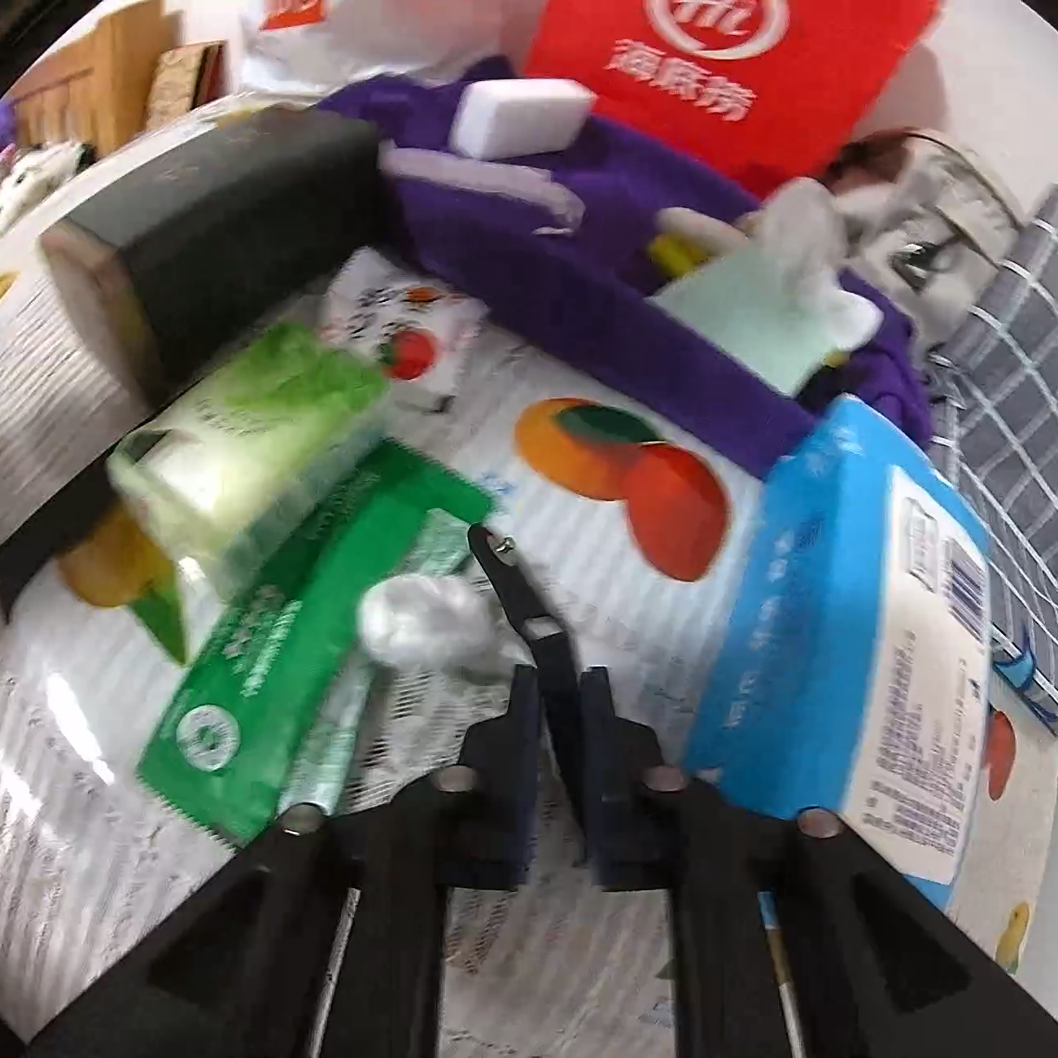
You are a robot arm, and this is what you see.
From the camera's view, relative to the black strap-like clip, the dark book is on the left.
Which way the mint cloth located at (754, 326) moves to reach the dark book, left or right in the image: left.
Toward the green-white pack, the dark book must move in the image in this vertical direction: down.
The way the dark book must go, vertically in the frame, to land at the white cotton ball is down.
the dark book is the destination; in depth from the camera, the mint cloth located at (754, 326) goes closer
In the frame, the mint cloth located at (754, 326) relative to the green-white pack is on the right.
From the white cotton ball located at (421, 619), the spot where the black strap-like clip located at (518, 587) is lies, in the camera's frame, 22 mm to the right, 7 mm up and 14 mm forward.
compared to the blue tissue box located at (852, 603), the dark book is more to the left in this shot.
